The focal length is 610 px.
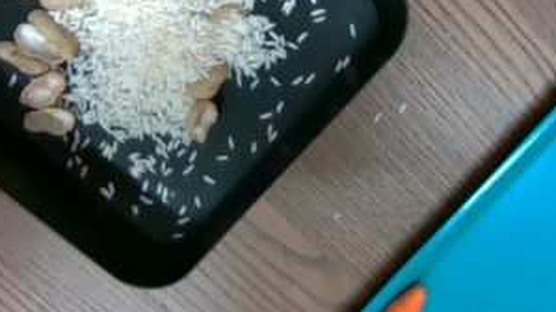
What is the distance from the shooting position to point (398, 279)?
0.31 meters

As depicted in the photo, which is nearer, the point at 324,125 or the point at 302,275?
the point at 324,125

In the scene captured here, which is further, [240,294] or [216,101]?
[240,294]

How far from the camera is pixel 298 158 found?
317 mm

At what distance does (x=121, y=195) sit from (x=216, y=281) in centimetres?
6.7

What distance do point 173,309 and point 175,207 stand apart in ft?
0.19

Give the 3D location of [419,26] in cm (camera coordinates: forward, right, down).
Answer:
(29.8, 7.1, -6.5)

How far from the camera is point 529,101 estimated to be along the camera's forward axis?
0.30 meters

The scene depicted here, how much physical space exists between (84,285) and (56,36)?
0.13m

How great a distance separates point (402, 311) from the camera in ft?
1.02

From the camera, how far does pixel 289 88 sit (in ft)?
1.01

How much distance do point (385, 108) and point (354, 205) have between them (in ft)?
0.18

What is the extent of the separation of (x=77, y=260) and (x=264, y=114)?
127 millimetres

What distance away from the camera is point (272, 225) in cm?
32.5

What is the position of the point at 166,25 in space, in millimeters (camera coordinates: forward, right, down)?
(299, -51, -61)

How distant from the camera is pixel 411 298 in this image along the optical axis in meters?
0.31

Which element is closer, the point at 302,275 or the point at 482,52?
the point at 482,52

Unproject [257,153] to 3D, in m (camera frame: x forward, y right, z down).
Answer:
(0.317, -0.009, -0.001)

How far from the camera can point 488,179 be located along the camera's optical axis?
0.30 metres

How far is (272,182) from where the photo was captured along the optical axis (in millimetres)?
308
